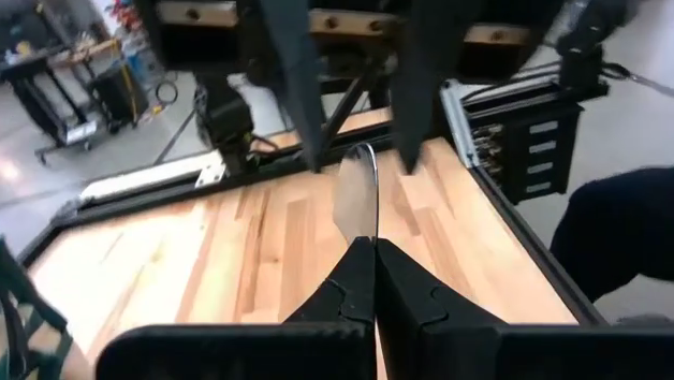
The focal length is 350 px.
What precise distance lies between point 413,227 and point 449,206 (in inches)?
2.30

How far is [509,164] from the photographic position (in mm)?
658

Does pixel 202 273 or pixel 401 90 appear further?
pixel 202 273

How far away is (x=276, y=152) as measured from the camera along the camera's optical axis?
65.0 cm

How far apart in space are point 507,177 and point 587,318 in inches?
16.25

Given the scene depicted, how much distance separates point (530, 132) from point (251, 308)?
55.7 centimetres

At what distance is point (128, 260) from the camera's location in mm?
538

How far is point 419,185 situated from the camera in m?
0.52

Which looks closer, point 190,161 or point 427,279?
point 427,279

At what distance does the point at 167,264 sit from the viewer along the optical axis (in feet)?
1.66

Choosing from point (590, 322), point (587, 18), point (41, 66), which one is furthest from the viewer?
point (41, 66)

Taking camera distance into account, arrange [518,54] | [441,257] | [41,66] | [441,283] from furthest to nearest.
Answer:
[41,66], [441,257], [518,54], [441,283]

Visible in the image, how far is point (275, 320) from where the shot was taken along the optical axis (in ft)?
1.25

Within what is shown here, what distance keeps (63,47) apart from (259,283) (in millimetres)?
4616

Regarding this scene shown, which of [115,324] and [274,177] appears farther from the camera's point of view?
[274,177]

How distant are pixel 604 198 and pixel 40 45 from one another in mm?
4907

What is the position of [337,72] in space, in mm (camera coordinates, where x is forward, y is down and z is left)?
(167, -56, 0)

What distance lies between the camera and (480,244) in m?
0.40

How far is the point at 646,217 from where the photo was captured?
71.1 centimetres

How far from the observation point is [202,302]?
42.8cm

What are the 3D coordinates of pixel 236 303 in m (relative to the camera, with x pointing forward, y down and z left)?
(0.414, 0.135, 0.120)

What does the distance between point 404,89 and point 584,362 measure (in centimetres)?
16.0

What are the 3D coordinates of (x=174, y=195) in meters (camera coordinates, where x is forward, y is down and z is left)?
(0.645, 0.011, 0.301)
